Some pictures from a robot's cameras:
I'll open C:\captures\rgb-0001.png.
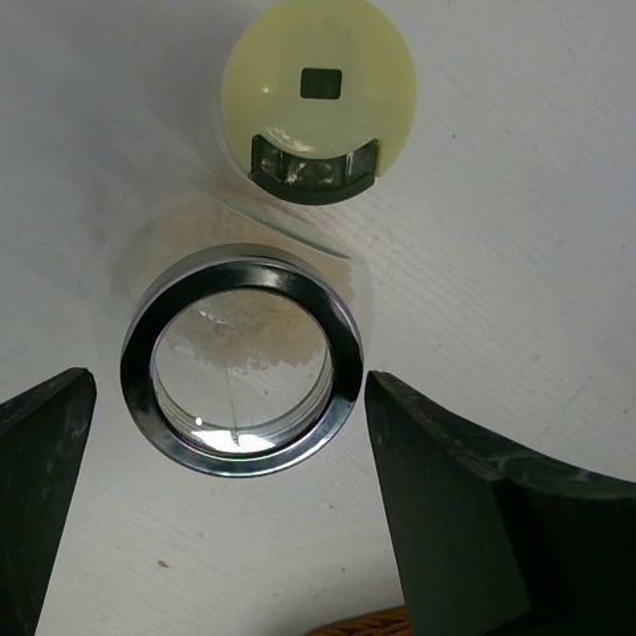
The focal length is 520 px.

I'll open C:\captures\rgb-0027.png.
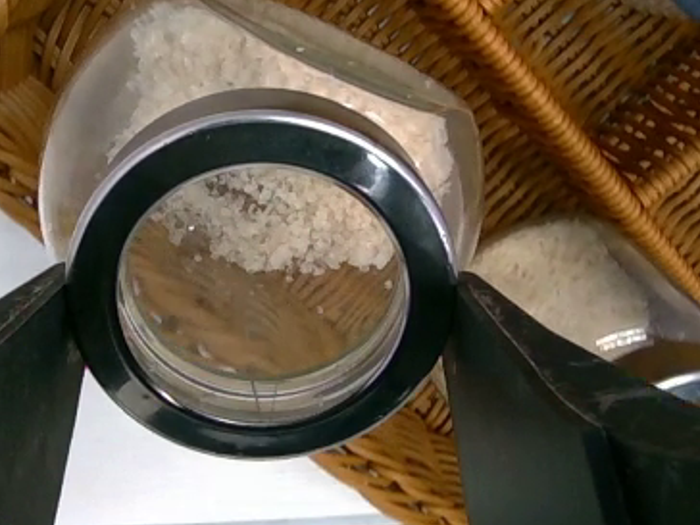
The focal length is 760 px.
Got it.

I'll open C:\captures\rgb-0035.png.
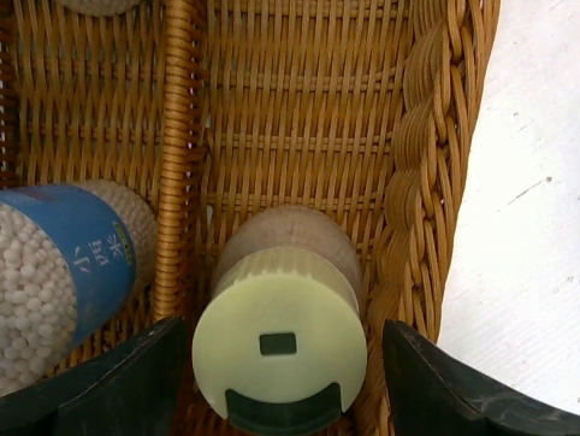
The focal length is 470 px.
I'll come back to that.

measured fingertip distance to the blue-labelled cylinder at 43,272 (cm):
7.0
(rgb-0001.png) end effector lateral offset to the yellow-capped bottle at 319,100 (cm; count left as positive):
-2.2
